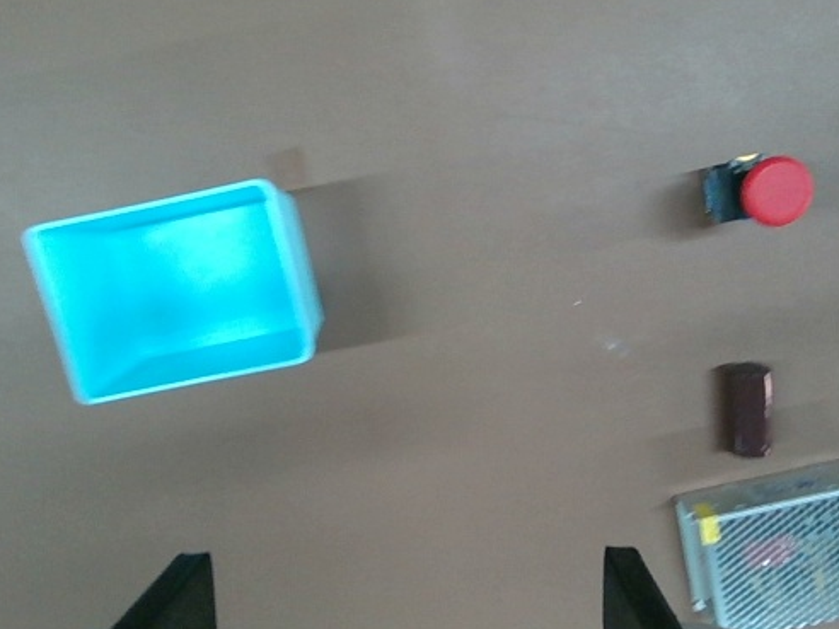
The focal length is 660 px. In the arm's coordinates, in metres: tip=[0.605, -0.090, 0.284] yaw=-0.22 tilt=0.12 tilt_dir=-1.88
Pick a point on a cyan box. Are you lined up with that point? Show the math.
Cyan box: pixel (176, 294)
Going straight down, the gripper lands at: (443, 317)
Gap right in the picture ≈ -0.181 m
Gap up in the picture ≈ 0.019 m
Picture right, in the arm's axes = (cos(yaw), sin(yaw)) = (cos(-0.22), sin(-0.22)) = (0.976, -0.218)
Picture up, in the arm's axes = (-sin(yaw), cos(yaw)) = (0.218, 0.976)
Move = gap right * picture right + gap up * picture up = -0.181 * (0.976, -0.218) + 0.019 * (0.218, 0.976) = (-0.173, 0.058) m
Goal = tip + move = (0.605, -0.090) + (-0.173, 0.058) = (0.432, -0.032) m
Length of the move = sqrt((-0.173)^2 + 0.058^2) = 0.182 m
Lined up (within 0.02 m)? 0.182 >= 0.02, so no
